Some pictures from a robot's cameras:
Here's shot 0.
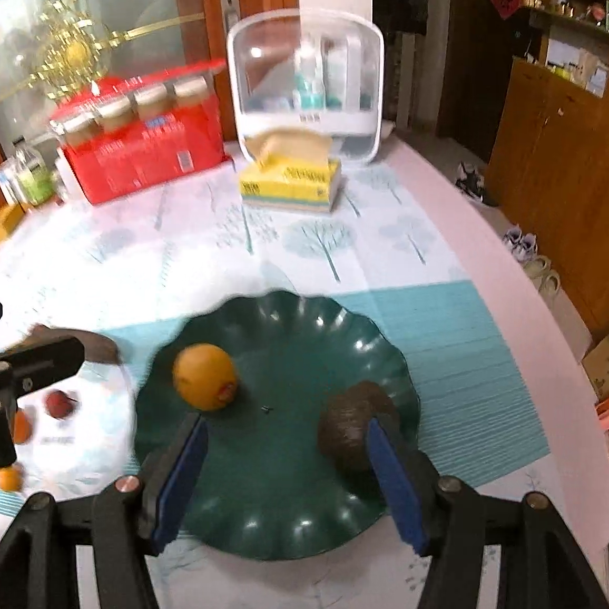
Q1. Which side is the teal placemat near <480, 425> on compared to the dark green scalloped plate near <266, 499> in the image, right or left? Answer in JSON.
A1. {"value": "right"}

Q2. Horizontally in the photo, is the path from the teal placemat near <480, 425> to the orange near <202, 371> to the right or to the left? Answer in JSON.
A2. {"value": "left"}

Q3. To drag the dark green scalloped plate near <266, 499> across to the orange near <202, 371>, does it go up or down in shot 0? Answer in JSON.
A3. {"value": "up"}

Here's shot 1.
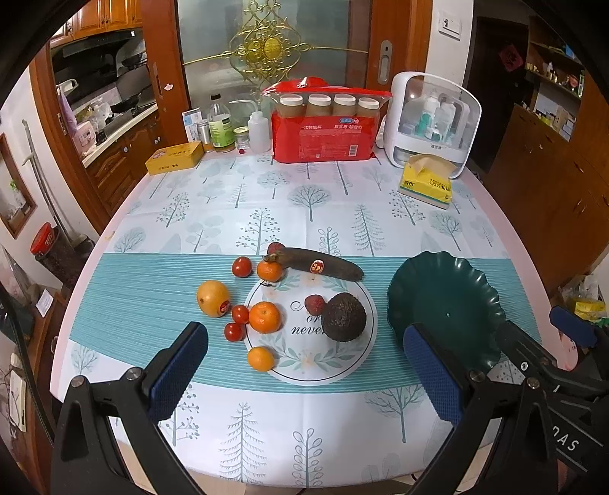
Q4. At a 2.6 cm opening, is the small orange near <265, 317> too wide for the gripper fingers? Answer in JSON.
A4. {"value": true}

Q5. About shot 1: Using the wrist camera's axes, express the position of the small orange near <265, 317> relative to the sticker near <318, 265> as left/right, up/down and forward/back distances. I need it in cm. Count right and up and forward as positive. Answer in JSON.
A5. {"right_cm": -7.4, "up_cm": -6.7, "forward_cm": -6.2}

